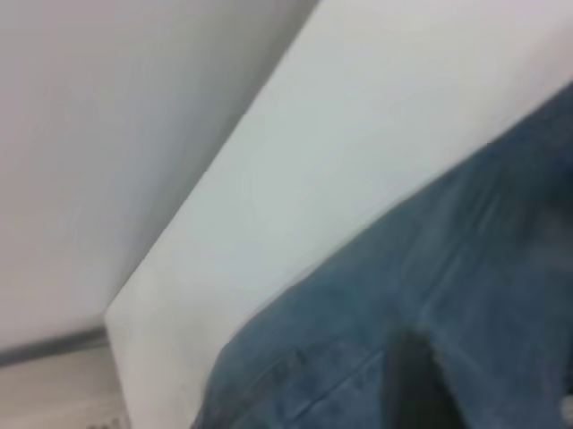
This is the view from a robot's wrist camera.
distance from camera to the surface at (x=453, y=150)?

212 millimeters.

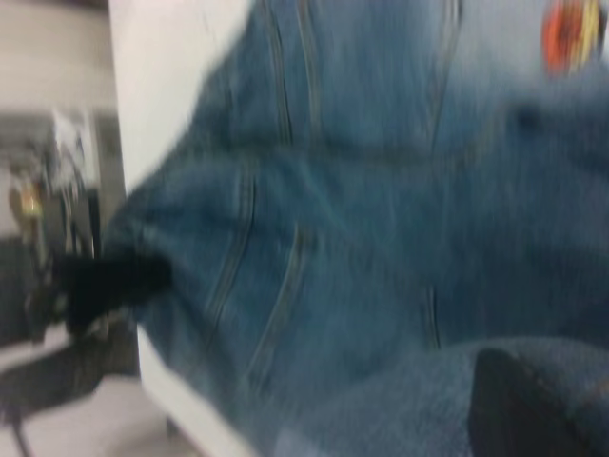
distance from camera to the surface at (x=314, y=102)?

407 millimeters.

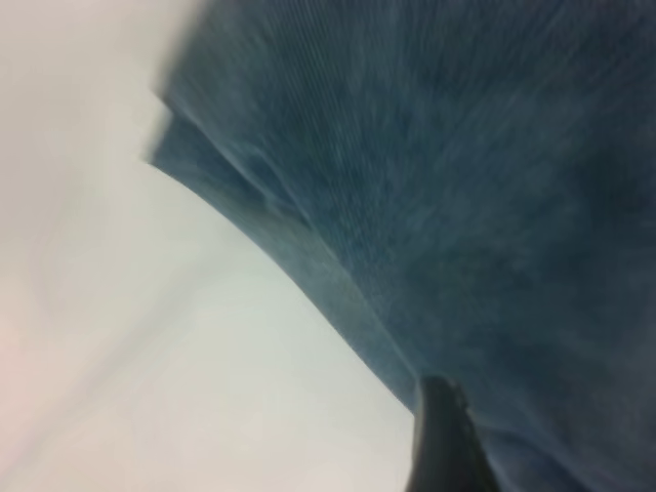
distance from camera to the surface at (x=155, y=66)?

209 millimeters.

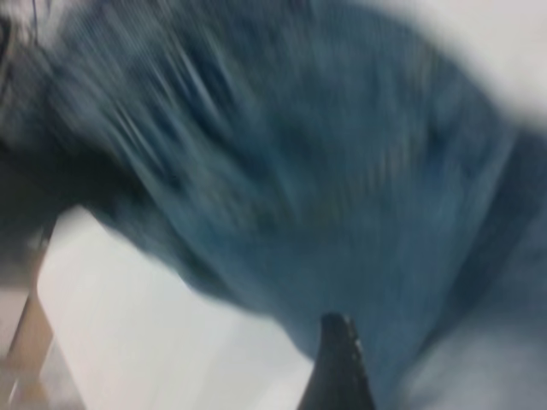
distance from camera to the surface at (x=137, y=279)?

630 millimeters.

